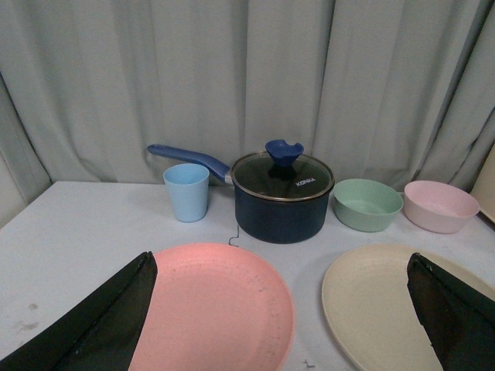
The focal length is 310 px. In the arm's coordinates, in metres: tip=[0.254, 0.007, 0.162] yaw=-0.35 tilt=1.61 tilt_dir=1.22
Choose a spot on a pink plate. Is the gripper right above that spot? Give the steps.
Pink plate: pixel (220, 312)
Spot straight below the gripper: below the picture
Gap right in the picture ≈ -0.032 m
Gap up in the picture ≈ 0.186 m
Picture right, in the arm's axes = (cos(yaw), sin(yaw)) = (cos(-0.35), sin(-0.35)) = (0.939, -0.343)
Picture up, in the arm's axes = (-sin(yaw), cos(yaw)) = (0.343, 0.939)
Move = gap right × picture right + gap up × picture up = -0.032 × (0.939, -0.343) + 0.186 × (0.343, 0.939) = (0.034, 0.186) m
New position = tip + move = (0.254, 0.007) + (0.034, 0.186) = (0.288, 0.193) m
Length of the move = √(0.034² + 0.186²) = 0.189 m
Lined up (within 0.02 m)? 0.189 ≥ 0.02, so no
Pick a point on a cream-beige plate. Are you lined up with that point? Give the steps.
Cream-beige plate: pixel (370, 313)
Spot straight below the gripper: below the picture
Gap right in the picture ≈ 0.152 m
Gap up in the picture ≈ 0.183 m
Picture right, in the arm's axes = (cos(yaw), sin(yaw)) = (cos(-0.35), sin(-0.35)) = (0.939, -0.343)
Picture up, in the arm's axes = (-sin(yaw), cos(yaw)) = (0.343, 0.939)
Move = gap right × picture right + gap up × picture up = 0.152 × (0.939, -0.343) + 0.183 × (0.343, 0.939) = (0.205, 0.120) m
New position = tip + move = (0.254, 0.007) + (0.205, 0.120) = (0.459, 0.127) m
Length of the move = √(0.205² + 0.120²) = 0.238 m
Lined up (within 0.02 m)? 0.238 ≥ 0.02, so no
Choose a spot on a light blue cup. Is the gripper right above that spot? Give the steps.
Light blue cup: pixel (191, 202)
Spot straight below the gripper: below the picture
Gap right in the picture ≈ -0.094 m
Gap up in the picture ≈ 0.367 m
Picture right, in the arm's axes = (cos(yaw), sin(yaw)) = (cos(-0.35), sin(-0.35)) = (0.939, -0.343)
Picture up, in the arm's axes = (-sin(yaw), cos(yaw)) = (0.343, 0.939)
Move = gap right × picture right + gap up × picture up = -0.094 × (0.939, -0.343) + 0.367 × (0.343, 0.939) = (0.038, 0.377) m
New position = tip + move = (0.254, 0.007) + (0.038, 0.377) = (0.292, 0.384) m
Length of the move = √(0.038² + 0.377²) = 0.379 m
Lined up (within 0.02 m)? 0.379 ≥ 0.02, so no
